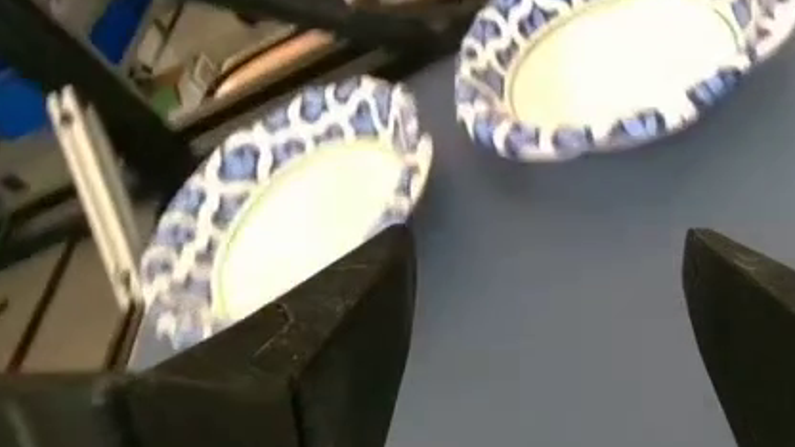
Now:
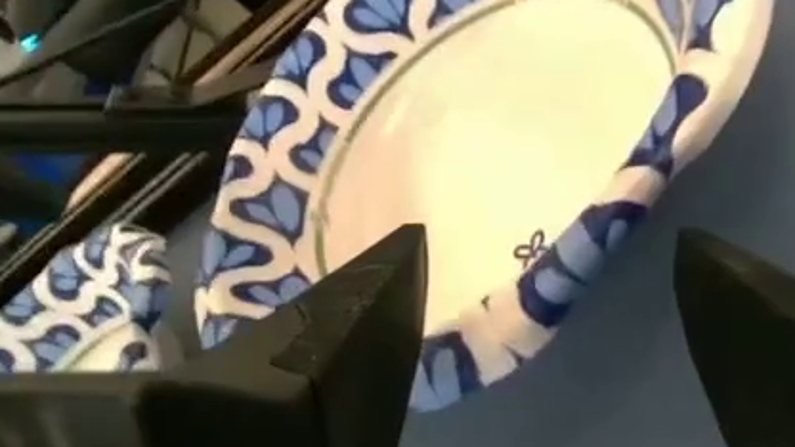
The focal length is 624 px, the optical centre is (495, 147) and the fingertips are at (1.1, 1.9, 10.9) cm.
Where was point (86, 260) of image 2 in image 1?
[334, 96]
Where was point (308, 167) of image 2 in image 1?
[503, 63]
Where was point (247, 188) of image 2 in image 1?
[477, 65]
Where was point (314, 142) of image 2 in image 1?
[507, 50]
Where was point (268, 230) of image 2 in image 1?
[491, 89]
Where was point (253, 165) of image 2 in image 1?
[477, 54]
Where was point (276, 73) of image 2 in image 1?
[490, 6]
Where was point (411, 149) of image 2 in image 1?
[559, 65]
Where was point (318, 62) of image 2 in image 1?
[515, 6]
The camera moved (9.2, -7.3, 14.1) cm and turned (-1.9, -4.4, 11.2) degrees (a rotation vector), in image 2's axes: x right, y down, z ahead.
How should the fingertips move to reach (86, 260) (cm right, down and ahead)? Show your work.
In image 1: (334, 96)
Lens distortion: small
Without the rotation = (334, 96) rotated by (1.9, 4.4, -11.2) degrees = (375, 103)
Shift in x = 375 - 86 = 289 px
Pixels from centre = 375 - 495 = -120 px
Depth = (focal length * move right - pixels from centre * move ahead) / shift = (624 * 9.2 - (-120) * 14.1) / 289 = (5740.8 - (-1692)) / 289 = 7432.8 / 289 = 25.7 cm
Right of the camera ≈ -17.1 cm
Down from the camera ≈ 4.7 cm
Offset = (right, down, depth) - fingertips = (-17.1, 4.7, 25.7) - (1.1, 1.9, 10.9) = (-18.2, 2.8, 14.8) cm
Between the fingers? no
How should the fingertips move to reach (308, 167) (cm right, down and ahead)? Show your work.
In image 1: (503, 63)
Lens distortion: small
Without the rotation = (503, 63) rotated by (1.9, 4.4, -11.2) degrees = (532, 37)
Shift in x = 532 - 308 = 224 px
Pixels from centre = 532 - 495 = 37 px
Depth = (focal length * move right - pixels from centre * move ahead) / shift = (624 * 9.2 - 37 * 14.1) / 224 = (5740.8 - 521.7) / 224 = 5219.1 / 224 = 23.3 cm
Right of the camera = (x - centre x) * depth / focal length = (308 - 495) * 23.3 / 624 = -7.0 cm
Down from the camera = (y - centre y) * depth / focal length = (167 - 147) * 23.3 / 624 = 0.7 cm
Offset = (right, down, depth) - fingertips = (-7.0, 0.7, 23.3) - (1.1, 1.9, 10.9) = (-8.1, -1.2, 12.4) cm
Between the fingers? no
